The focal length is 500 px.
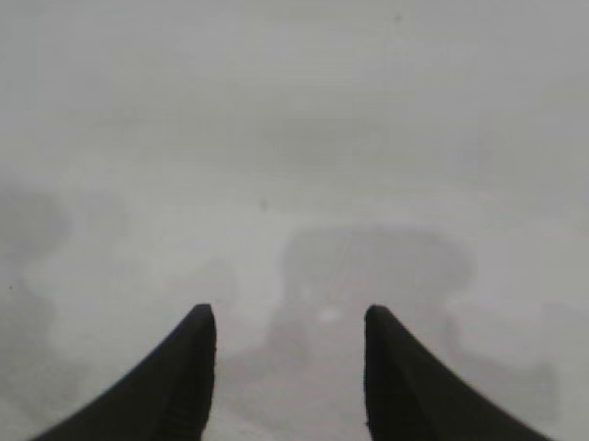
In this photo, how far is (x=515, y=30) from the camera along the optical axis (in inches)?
9.99

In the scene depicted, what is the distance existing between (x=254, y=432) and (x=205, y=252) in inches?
3.49

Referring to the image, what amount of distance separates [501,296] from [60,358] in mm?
218

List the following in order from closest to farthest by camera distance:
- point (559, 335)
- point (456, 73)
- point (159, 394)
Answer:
point (159, 394) → point (559, 335) → point (456, 73)

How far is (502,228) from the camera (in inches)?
9.25

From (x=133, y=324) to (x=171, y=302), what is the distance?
23mm

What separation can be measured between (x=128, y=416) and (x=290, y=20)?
24.5 cm

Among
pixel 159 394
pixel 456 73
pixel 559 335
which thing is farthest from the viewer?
pixel 456 73

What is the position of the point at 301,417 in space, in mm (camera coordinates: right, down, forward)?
(3, 91, 234)

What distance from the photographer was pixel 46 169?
281 millimetres

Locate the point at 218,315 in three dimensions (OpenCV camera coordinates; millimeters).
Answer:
(-37, 47, 248)

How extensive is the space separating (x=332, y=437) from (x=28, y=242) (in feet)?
0.619

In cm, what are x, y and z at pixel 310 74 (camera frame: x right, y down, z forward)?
(0.8, -7.8, 26.6)

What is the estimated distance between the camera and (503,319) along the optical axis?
228 mm

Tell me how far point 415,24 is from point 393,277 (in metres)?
0.133

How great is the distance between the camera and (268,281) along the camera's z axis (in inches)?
9.74

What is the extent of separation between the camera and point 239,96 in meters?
0.270

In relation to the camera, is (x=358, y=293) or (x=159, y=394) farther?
(x=358, y=293)

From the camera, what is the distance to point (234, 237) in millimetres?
255

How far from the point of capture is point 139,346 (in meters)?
0.253

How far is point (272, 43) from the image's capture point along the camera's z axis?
0.273 m

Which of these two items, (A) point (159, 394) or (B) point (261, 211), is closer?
(A) point (159, 394)
